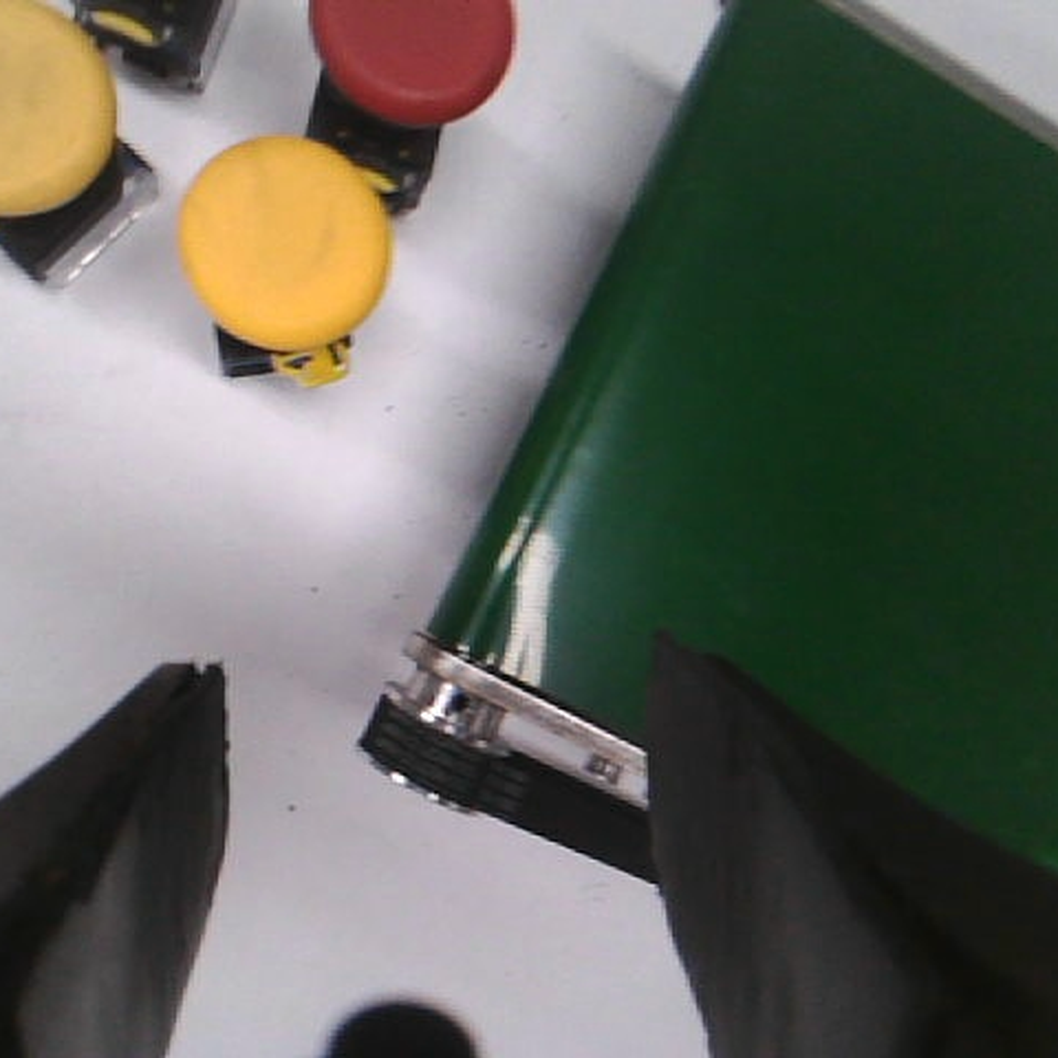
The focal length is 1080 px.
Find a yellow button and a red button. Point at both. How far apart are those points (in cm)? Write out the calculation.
Yellow button: at (285, 225), depth ≈ 19.2 cm
Red button: at (413, 60), depth ≈ 19.7 cm
Difference in the image plane ≈ 3.8 cm
Depth difference = 19.7 − 19.2 = 0.5 cm
Distance = √(difference in the image plane² + depth difference²) = √(3.8² + 0.5²) = 3.8 cm
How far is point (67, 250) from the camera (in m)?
0.235
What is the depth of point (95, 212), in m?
0.232
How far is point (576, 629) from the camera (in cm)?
20.5
